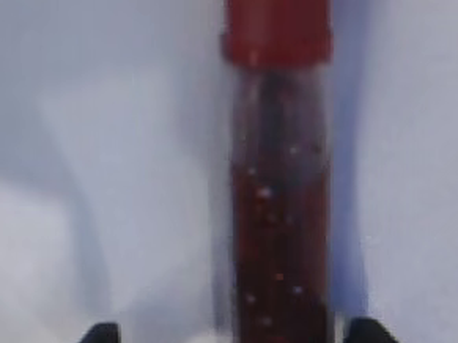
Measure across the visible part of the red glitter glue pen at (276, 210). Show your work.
Real span ≈ 1.3 cm
Edge pixels: (233, 210), (328, 210)
Span in pixels = 328 - 233 = 95 px
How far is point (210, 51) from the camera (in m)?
0.10
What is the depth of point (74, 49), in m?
0.11
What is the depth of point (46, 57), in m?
0.11
